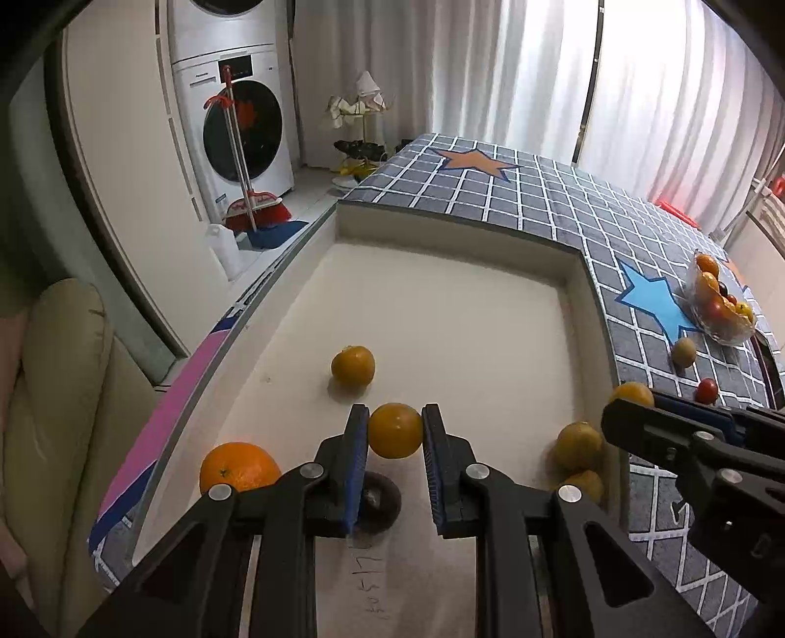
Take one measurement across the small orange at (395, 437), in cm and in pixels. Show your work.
True size: about 2.2 cm
Endpoints: (395, 402), (395, 459)
Size in the image = 459 - 402 = 57 px
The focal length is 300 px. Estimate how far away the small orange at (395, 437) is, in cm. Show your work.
Distance from the camera = focal length * true size / size in the image = 300 * 2.2 / 57 = 11.6 cm
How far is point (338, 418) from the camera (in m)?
0.151
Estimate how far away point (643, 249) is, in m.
0.288
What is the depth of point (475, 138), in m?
1.268
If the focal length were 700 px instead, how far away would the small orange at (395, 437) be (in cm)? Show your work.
Distance from the camera = focal length * true size / size in the image = 700 * 2.2 / 57 = 27.0 cm
